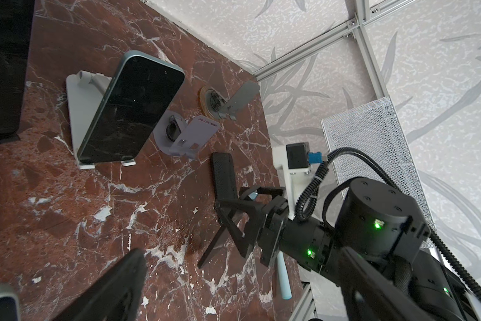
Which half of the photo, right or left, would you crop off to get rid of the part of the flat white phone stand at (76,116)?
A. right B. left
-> B
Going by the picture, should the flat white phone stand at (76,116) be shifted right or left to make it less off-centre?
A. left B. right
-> B
